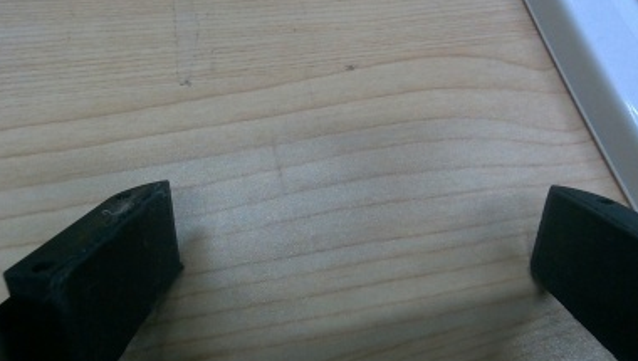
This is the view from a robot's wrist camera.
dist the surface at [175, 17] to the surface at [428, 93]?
~9.5 centimeters
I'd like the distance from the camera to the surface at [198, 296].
~9.2 centimeters
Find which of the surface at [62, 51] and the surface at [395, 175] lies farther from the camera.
the surface at [62, 51]
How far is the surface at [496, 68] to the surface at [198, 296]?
~11.8 centimeters
